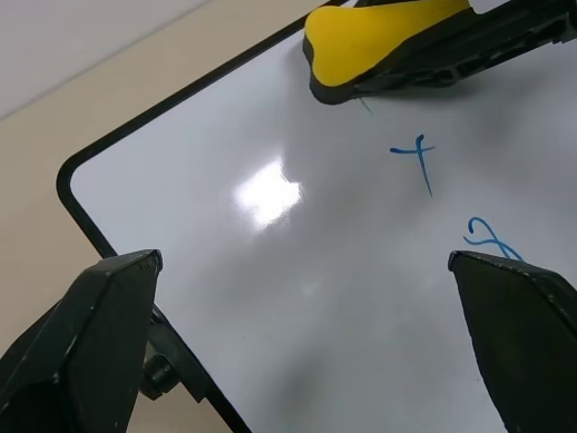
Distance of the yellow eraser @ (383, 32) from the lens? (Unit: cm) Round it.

18 cm

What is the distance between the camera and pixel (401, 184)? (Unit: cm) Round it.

19 cm

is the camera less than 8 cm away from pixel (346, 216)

No

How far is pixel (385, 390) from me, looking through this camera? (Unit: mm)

171 mm

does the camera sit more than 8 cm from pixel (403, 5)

Yes

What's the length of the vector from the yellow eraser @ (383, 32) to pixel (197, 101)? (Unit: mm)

82 mm

